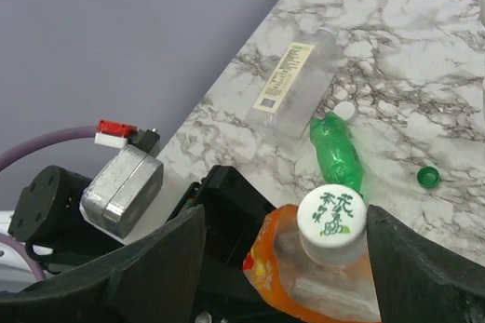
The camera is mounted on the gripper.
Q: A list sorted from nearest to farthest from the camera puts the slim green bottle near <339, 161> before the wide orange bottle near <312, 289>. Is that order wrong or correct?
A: Wrong
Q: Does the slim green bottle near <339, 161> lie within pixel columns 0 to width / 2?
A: No
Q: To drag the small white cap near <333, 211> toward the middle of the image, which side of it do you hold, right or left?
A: Left
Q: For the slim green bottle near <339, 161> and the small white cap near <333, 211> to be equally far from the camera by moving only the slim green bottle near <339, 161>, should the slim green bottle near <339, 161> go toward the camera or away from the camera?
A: Toward the camera
